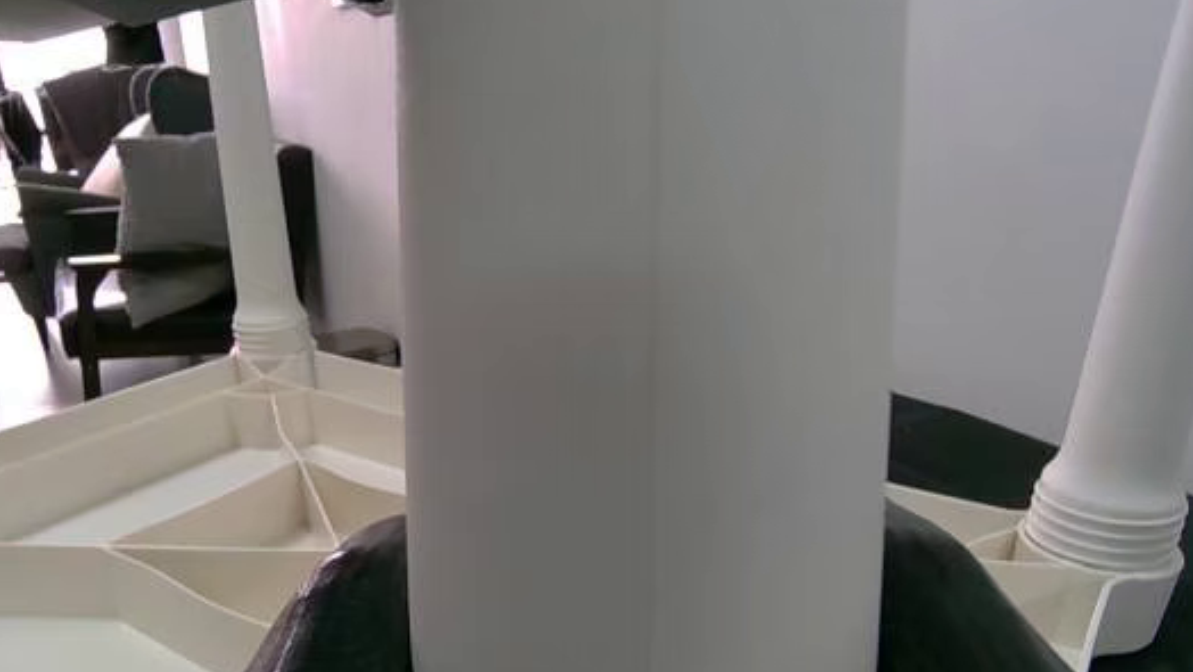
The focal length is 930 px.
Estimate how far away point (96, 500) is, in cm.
46.3
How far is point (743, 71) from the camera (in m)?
0.055
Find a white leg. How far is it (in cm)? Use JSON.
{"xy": [652, 101], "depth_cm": 5.5}
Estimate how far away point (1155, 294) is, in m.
0.306
